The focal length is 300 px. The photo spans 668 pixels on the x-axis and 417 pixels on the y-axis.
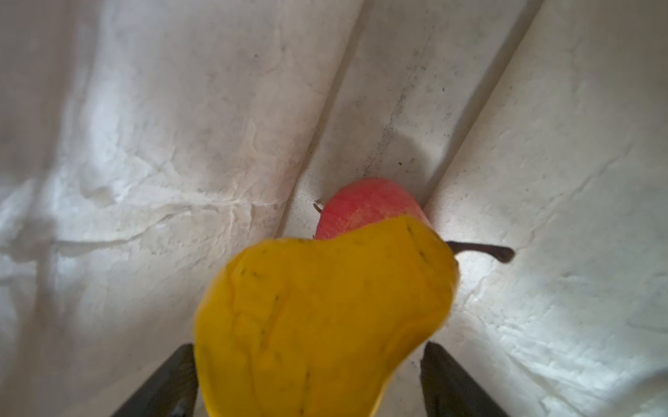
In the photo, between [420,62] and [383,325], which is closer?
[383,325]

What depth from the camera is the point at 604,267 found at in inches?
5.02

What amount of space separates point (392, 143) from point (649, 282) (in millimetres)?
112

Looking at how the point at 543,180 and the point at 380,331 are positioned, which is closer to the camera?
the point at 380,331

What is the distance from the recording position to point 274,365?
0.261 feet

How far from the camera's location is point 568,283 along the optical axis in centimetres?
13.5

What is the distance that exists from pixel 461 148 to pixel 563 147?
0.045 metres

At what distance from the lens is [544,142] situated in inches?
5.51

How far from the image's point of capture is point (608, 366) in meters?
0.126

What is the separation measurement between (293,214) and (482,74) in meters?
0.126

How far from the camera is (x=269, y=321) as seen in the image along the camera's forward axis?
0.277ft

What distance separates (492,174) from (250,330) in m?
0.132

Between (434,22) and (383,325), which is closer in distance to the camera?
(383,325)

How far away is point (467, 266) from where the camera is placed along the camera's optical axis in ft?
0.525

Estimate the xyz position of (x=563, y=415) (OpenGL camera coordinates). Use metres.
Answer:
(0.091, -0.077, -0.134)

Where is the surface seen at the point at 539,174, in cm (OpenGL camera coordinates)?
(9.0, 1.5, -14.1)

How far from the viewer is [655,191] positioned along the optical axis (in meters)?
0.117
